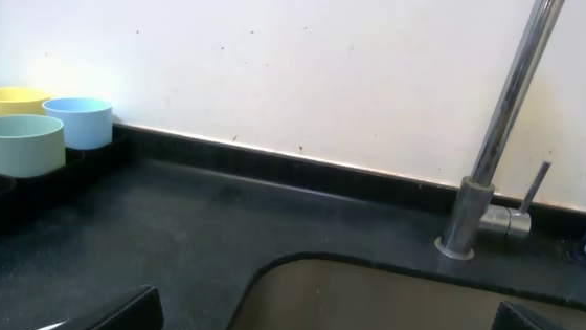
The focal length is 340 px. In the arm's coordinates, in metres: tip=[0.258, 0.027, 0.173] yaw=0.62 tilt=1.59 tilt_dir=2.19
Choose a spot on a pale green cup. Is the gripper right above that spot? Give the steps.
Pale green cup: at (29, 150)
Going straight down, the gripper lands: below the image
Offset right in the image ≈ -0.306 m
Offset up in the image ≈ 0.259 m
Image right, in the arm's axes = (cos(yaw), sin(yaw)) = (cos(0.62), sin(0.62)) = (0.814, 0.581)
Image up, in the arm's axes = (-sin(yaw), cos(yaw)) = (-0.581, 0.814)
Move = offset right · image right + offset up · image up = -0.306 · (0.814, 0.581) + 0.259 · (-0.581, 0.814) = (-0.400, 0.033) m
Goal = tip + move = (0.258, 0.027) + (-0.400, 0.033) = (-0.142, 0.060) m
Length of the move = √((-0.400)² + 0.033²) = 0.401 m
Lined up (within 0.02 m)? 0.401 ≥ 0.02, so no
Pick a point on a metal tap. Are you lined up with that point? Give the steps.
Metal tap: at (471, 209)
Going straight down, the gripper lands: below the image
Offset right in the image ≈ 0.173 m
Offset up in the image ≈ 0.271 m
Image right, in the arm's axes = (cos(yaw), sin(yaw)) = (cos(0.62), sin(0.62)) = (0.814, 0.581)
Image up, in the arm's axes = (-sin(yaw), cos(yaw)) = (-0.581, 0.814)
Move = offset right · image right + offset up · image up = 0.173 · (0.814, 0.581) + 0.271 · (-0.581, 0.814) = (-0.017, 0.321) m
Goal = tip + move = (0.258, 0.027) + (-0.017, 0.321) = (0.241, 0.348) m
Length of the move = √((-0.017)² + 0.321²) = 0.321 m
Lined up (within 0.02 m)? 0.321 ≥ 0.02, so no
